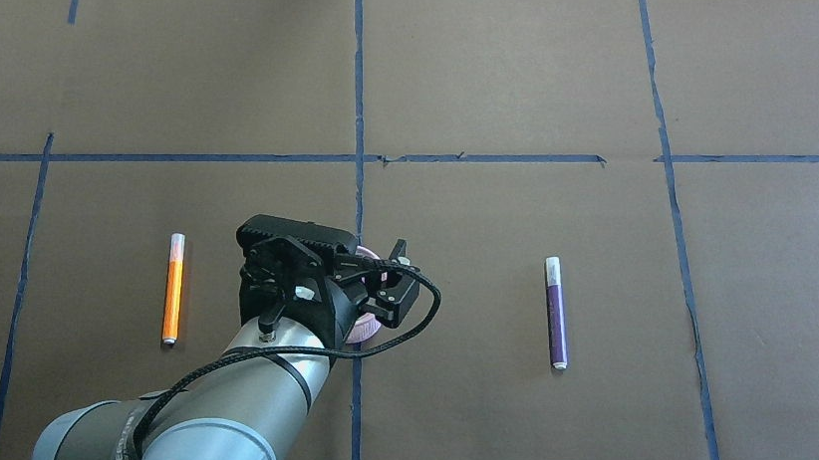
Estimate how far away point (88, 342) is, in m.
0.812
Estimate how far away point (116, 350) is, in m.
0.804
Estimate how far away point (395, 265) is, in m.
0.619
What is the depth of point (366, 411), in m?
0.785
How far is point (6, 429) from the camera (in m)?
0.773
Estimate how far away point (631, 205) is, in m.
0.878
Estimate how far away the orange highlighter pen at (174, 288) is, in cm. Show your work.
Opposite edges: (168, 344), (180, 232)
True size ≈ 13.7 cm
Size in the image = √((180 − 168)² + (344 − 232)²) = 113 px
Focal length ≈ 700 px
Depth = focal length × true size ÷ size in the image = 700 × 13.7 ÷ 113 = 84.9 cm
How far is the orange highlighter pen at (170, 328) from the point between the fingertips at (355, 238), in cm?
27.6
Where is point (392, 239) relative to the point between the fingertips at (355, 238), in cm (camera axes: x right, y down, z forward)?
4.0, 0.0, 18.3
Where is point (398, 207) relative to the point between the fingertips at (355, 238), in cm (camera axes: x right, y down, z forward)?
4.8, -4.0, 20.1
